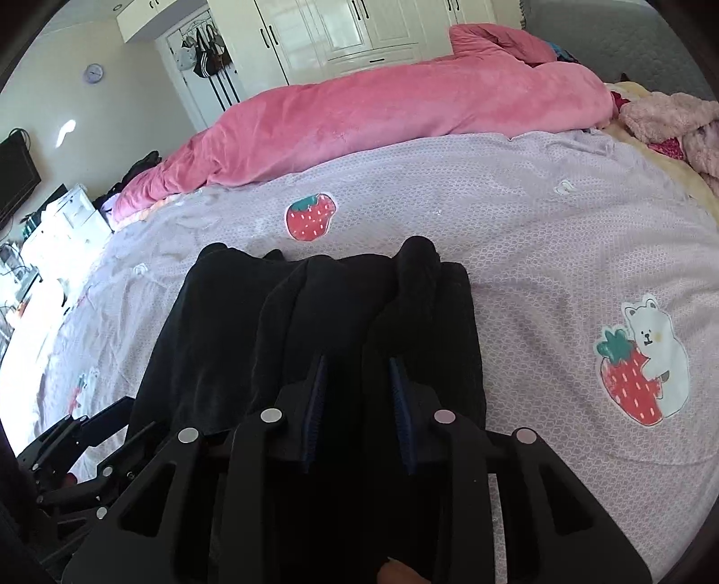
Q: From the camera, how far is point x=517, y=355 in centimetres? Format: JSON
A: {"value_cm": 13.6}
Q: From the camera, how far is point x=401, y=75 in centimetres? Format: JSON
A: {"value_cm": 29.3}
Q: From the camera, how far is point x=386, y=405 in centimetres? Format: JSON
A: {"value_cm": 10.6}
